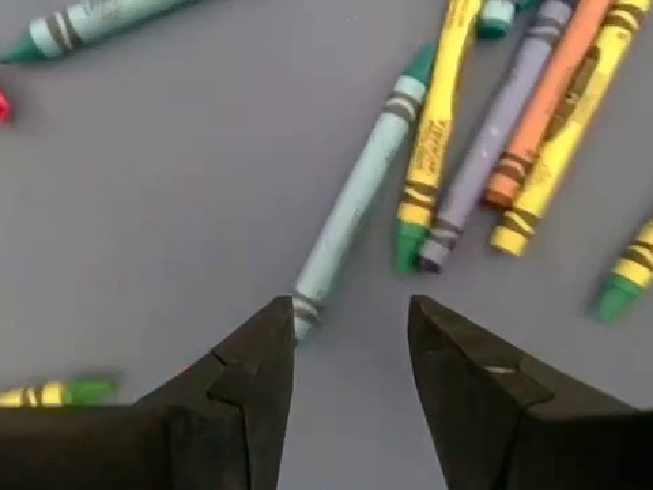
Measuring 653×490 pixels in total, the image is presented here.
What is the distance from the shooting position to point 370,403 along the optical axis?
13.1 cm

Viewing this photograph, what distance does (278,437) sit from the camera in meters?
0.081

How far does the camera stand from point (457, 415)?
8.1cm

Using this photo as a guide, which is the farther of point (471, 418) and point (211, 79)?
point (211, 79)

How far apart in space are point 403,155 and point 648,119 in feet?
0.229

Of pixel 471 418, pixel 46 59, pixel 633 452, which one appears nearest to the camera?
pixel 633 452

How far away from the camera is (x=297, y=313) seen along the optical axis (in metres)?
0.126

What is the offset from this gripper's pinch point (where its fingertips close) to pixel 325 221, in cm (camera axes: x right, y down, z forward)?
(-0.8, -2.5, 1.8)

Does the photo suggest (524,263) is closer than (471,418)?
No

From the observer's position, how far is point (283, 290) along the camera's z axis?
129 millimetres

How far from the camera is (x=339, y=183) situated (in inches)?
5.00

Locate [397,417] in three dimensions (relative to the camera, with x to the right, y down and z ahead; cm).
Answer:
(2.1, 5.1, 13.1)

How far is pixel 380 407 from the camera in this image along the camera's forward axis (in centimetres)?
13.1

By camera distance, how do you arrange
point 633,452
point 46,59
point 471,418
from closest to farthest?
point 633,452 < point 471,418 < point 46,59

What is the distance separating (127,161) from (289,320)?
0.073 m

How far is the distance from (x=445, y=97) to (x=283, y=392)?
0.086m

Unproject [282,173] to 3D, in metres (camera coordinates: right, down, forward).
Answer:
(-0.013, -0.020, 0.127)

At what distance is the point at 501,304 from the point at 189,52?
0.115 m

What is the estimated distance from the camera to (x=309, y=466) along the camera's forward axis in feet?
0.432

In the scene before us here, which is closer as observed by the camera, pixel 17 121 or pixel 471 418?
pixel 471 418

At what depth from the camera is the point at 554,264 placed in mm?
129

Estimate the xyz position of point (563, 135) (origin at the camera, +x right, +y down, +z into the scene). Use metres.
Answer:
(0.064, -0.030, 0.121)

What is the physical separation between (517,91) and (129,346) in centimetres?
13.3

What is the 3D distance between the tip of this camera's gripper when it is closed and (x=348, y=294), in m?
0.020

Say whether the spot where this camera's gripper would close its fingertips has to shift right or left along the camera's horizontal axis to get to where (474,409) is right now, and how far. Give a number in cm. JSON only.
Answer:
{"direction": "right", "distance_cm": 1.7}

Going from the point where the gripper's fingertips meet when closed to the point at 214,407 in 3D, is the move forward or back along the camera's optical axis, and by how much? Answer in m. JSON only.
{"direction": "back", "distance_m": 0.053}
